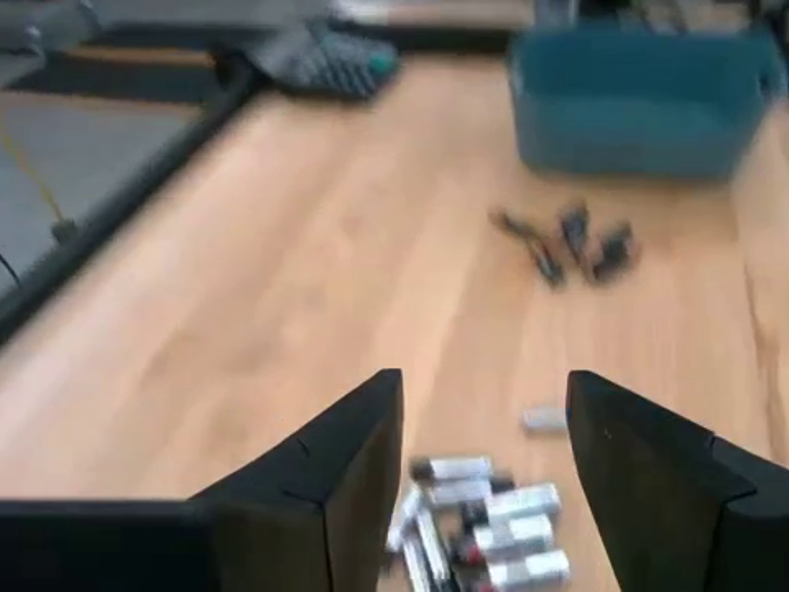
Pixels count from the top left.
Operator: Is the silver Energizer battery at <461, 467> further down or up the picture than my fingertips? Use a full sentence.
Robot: In the picture, the silver Energizer battery at <461, 467> appears further down.
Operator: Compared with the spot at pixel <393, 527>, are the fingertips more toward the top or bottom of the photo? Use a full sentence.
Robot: The fingertips are nearer the top of the photo than the spot at pixel <393, 527>.
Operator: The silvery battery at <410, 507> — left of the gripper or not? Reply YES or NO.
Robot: YES.
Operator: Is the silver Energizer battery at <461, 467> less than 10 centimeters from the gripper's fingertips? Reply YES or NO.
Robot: NO.
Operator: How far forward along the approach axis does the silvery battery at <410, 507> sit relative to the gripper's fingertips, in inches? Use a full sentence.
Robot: Only counting the approach direction, the silvery battery at <410, 507> is forward of the fingertip plane by 4.6 inches.
